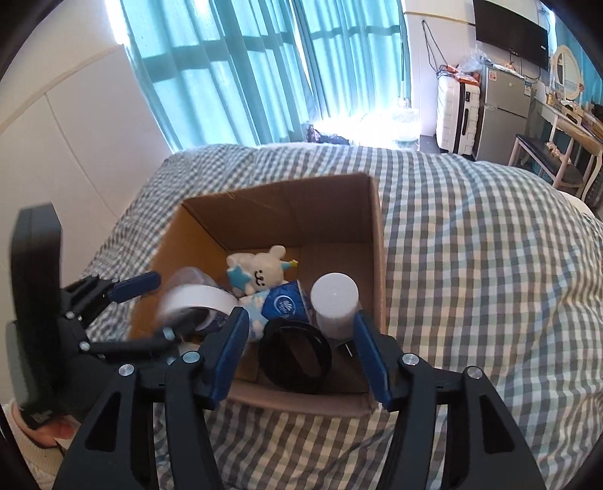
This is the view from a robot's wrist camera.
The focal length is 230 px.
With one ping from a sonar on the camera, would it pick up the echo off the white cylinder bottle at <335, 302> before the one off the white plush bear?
yes
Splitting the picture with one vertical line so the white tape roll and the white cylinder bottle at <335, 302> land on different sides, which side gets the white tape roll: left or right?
left
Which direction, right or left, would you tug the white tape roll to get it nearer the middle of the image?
right
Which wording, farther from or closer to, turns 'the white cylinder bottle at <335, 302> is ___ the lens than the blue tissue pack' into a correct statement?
closer to
